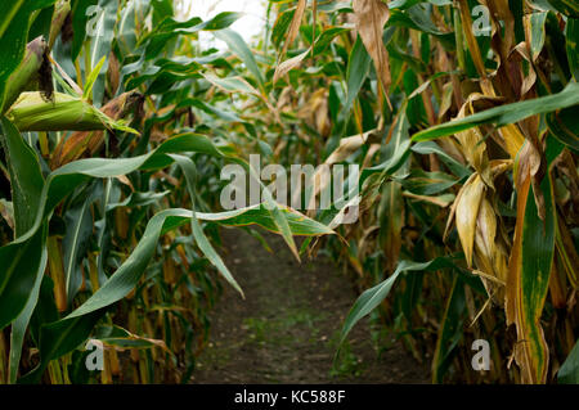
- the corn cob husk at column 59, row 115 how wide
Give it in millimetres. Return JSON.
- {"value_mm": 70}
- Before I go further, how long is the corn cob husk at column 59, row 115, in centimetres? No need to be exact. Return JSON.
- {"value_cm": 25}
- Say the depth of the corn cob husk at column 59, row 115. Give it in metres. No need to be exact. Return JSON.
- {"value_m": 1.59}
